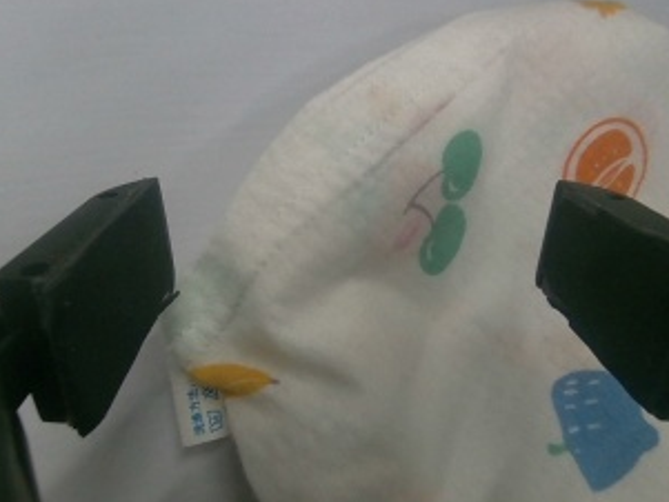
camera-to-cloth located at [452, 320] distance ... 4 inches.
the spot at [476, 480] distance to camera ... 4 inches.
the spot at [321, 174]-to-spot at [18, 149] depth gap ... 1 inch.
